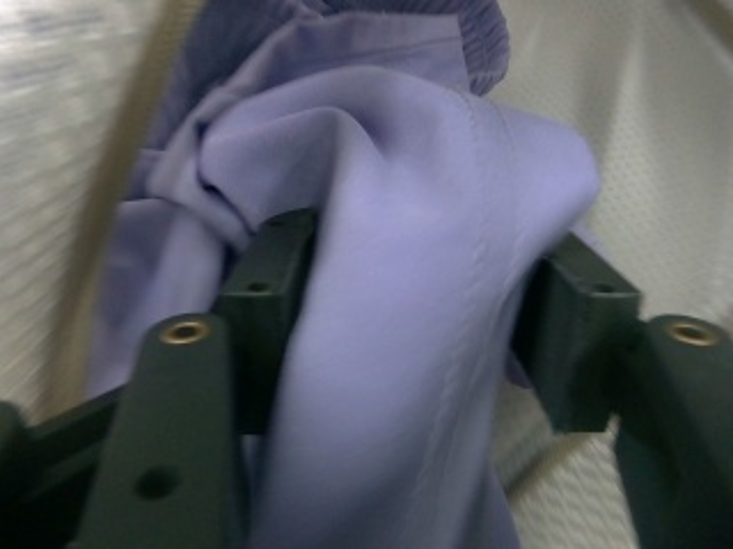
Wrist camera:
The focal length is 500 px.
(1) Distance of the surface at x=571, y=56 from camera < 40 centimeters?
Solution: yes
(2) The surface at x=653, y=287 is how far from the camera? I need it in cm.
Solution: 15.9 centimeters
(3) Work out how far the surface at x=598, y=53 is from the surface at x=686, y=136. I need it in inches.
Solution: 2.1 inches
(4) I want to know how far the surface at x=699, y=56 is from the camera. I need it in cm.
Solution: 21.0 centimeters
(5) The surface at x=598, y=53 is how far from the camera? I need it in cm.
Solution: 21.1 centimeters
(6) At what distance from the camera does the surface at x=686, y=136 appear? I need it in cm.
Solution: 19.0 centimeters
